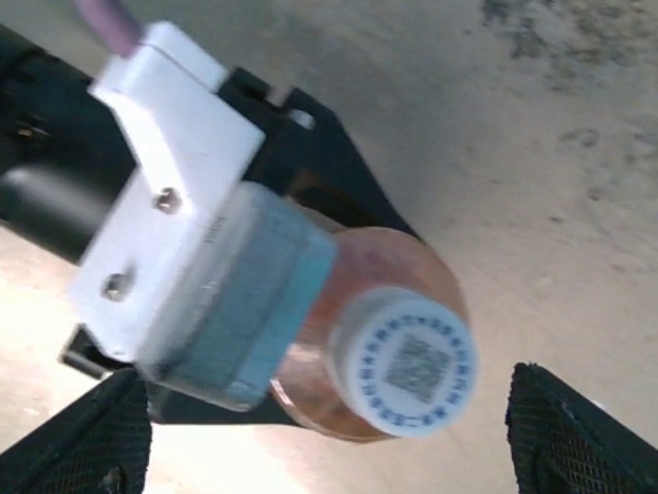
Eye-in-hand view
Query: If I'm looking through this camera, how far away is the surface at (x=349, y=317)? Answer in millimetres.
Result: 118mm.
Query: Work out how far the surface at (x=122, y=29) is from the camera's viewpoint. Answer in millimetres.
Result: 96mm.
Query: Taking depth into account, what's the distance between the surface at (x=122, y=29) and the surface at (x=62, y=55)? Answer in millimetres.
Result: 240mm.
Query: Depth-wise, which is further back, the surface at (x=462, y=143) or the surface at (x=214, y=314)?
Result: The surface at (x=462, y=143).
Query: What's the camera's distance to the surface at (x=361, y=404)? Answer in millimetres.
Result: 107mm.
